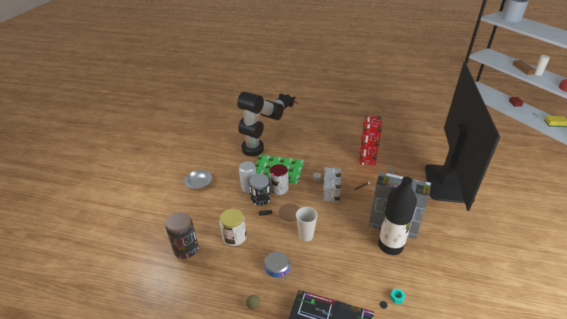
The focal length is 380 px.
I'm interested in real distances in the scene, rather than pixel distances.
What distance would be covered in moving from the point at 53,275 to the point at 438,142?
166.5 centimetres

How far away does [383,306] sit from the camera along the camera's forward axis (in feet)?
3.79

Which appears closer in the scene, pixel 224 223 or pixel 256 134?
pixel 224 223

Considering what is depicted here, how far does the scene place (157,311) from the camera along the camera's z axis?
3.808 ft

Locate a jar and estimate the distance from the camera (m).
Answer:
[233,227], 1.286 m

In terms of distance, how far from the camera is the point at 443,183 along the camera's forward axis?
1.54 m

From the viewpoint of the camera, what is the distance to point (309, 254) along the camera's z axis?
51.69 inches

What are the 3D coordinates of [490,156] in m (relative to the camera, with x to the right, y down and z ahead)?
(0.634, -0.009, 1.160)

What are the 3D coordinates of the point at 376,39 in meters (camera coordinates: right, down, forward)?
(0.682, -0.882, 2.782)

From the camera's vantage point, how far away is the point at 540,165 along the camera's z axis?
165.4 centimetres

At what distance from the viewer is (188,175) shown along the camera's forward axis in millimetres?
1610

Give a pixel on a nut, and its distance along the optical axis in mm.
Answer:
(399, 293), 1180 mm

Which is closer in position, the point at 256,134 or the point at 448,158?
the point at 448,158

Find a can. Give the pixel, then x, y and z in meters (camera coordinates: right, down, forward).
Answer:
[276, 264], at (-0.022, 0.344, 1.244)

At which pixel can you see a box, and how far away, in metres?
(332, 184), 1.483 metres

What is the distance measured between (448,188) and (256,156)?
83.3 cm

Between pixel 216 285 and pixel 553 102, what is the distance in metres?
2.01

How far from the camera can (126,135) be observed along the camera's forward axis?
6.207 ft

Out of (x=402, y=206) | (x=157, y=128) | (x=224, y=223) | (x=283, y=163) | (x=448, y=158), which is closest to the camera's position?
(x=402, y=206)

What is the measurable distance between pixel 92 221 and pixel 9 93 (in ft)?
4.45

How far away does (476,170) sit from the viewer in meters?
1.26
